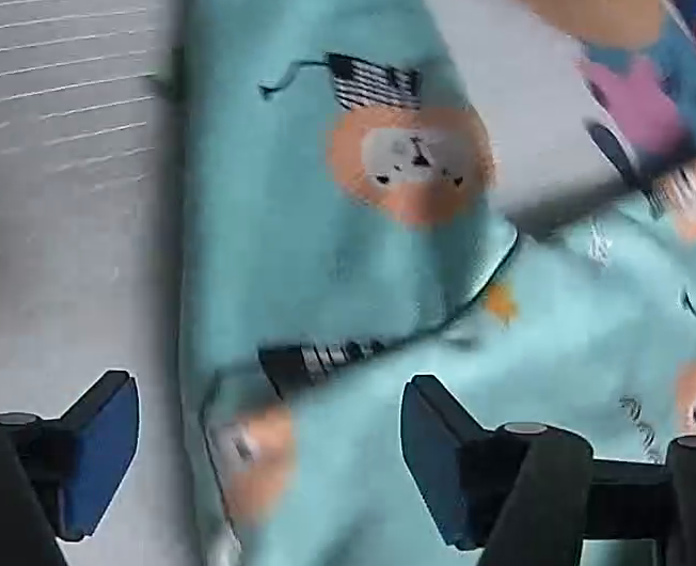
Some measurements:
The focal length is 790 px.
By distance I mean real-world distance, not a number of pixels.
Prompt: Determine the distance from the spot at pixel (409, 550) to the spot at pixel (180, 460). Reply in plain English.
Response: My estimate is 6.9 centimetres.

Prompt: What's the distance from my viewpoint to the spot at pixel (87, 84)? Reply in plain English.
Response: Somewhere near 22.6 centimetres.

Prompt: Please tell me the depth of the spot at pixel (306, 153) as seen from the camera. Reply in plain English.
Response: 25.5 centimetres or so.

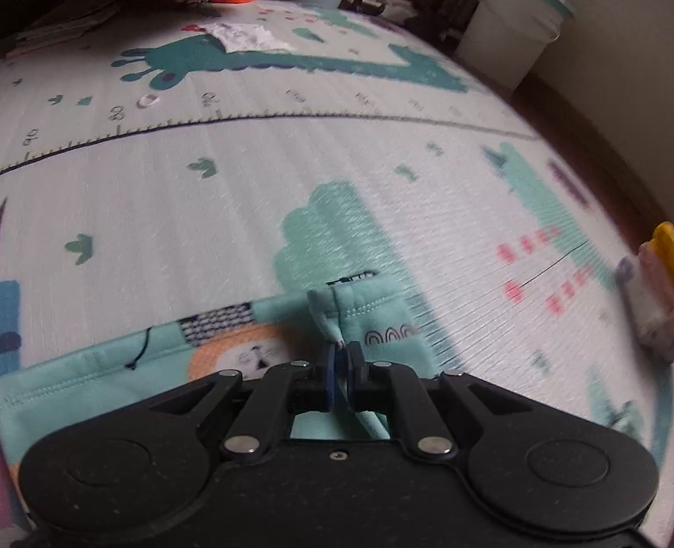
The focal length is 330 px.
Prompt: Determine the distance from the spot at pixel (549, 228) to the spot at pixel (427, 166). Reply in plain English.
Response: My estimate is 19.1 centimetres.

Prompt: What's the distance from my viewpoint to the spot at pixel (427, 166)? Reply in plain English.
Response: Somewhere near 32.0 centimetres.

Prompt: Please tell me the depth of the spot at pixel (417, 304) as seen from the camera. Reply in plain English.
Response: 21.7 centimetres or so.

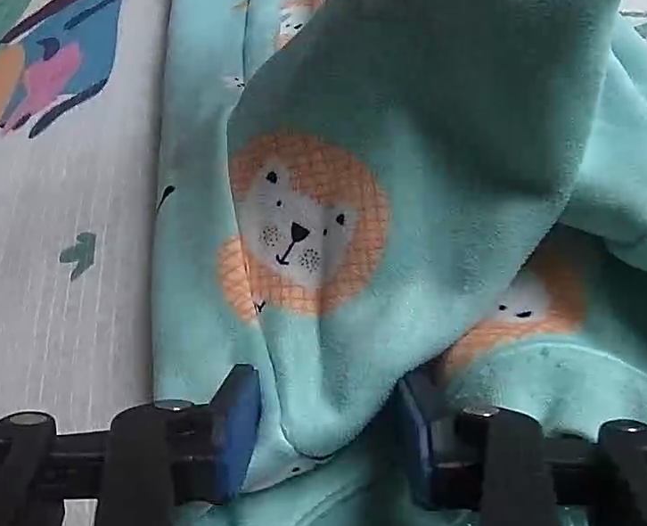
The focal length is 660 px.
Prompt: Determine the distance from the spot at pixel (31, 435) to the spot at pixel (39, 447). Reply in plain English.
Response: My estimate is 0.3 centimetres.

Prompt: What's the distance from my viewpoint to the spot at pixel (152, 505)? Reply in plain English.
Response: Somewhere near 6.9 centimetres.

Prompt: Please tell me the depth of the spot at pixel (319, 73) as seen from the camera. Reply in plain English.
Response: 16.1 centimetres or so.

